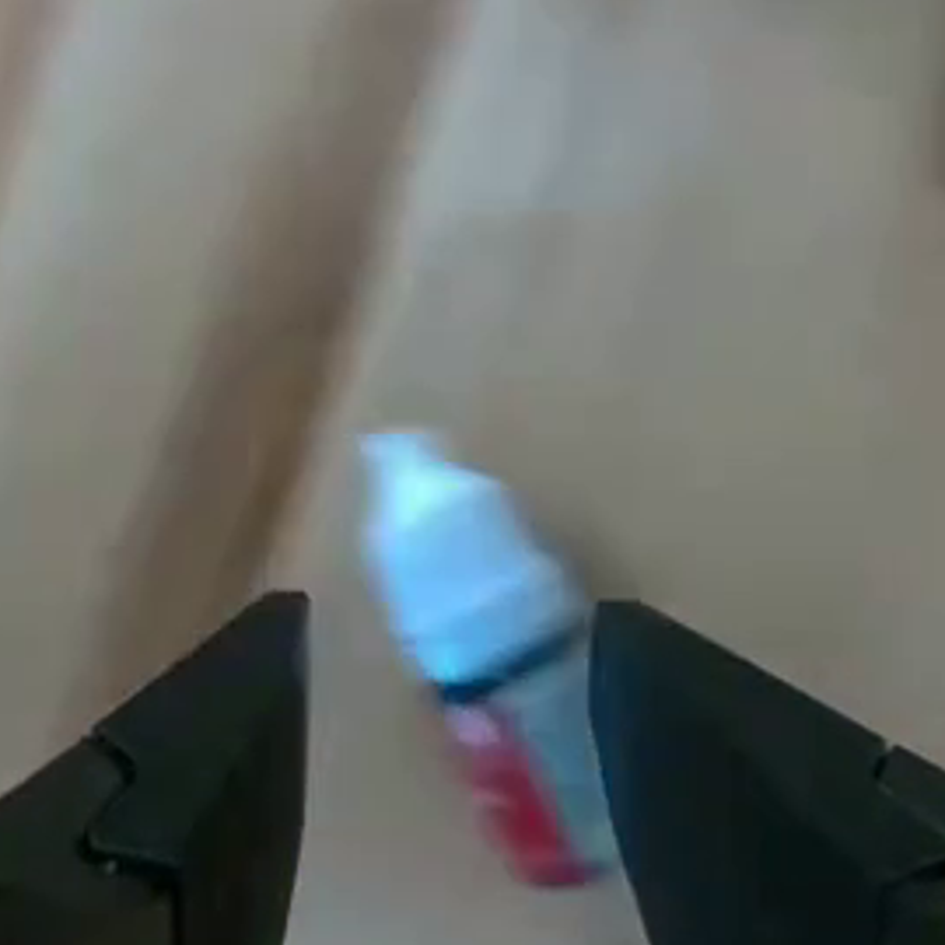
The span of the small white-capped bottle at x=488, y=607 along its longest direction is 51 millimeters.
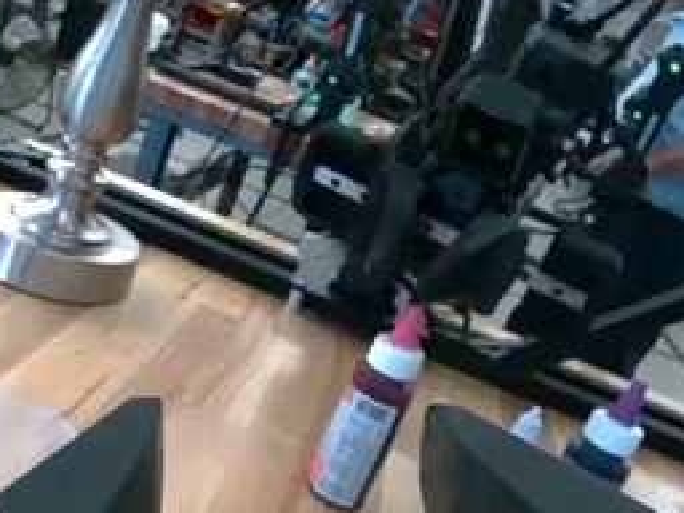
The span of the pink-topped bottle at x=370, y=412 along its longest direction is 119 millimeters.
